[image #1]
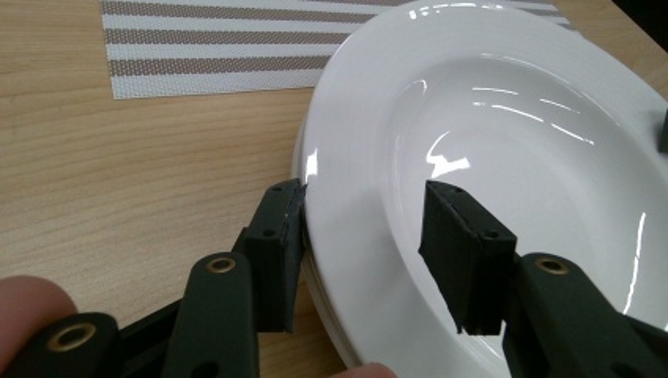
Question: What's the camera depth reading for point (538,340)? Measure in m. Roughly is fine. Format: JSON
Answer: {"result_m": 0.06}

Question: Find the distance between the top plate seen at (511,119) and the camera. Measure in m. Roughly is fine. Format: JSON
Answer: {"result_m": 0.18}

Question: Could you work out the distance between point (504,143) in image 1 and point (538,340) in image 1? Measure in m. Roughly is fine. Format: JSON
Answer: {"result_m": 0.14}

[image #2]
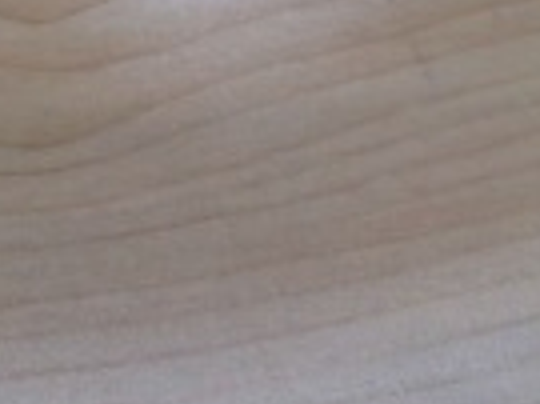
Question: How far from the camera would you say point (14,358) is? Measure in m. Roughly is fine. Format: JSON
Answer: {"result_m": 0.10}

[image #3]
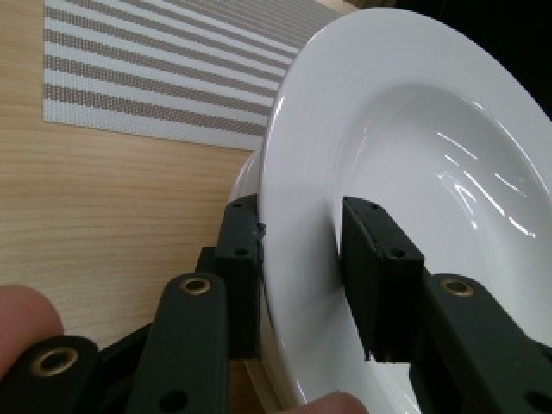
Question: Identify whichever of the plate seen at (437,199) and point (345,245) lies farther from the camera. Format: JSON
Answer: {"result": "plate seen at (437,199)"}

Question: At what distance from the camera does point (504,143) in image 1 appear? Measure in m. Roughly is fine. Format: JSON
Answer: {"result_m": 0.18}

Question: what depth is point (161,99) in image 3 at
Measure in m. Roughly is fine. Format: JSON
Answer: {"result_m": 0.21}

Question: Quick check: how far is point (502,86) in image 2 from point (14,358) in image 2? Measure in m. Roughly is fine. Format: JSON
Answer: {"result_m": 0.09}

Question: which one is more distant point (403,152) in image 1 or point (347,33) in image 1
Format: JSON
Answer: {"result": "point (347,33) in image 1"}

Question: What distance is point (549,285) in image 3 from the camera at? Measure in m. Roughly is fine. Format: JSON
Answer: {"result_m": 0.18}

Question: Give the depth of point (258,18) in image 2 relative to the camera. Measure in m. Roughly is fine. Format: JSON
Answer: {"result_m": 0.14}

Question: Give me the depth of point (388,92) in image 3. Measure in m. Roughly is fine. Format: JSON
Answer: {"result_m": 0.15}

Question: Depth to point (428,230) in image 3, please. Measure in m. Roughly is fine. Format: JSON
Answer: {"result_m": 0.18}

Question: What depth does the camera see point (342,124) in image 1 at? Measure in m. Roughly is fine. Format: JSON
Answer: {"result_m": 0.11}

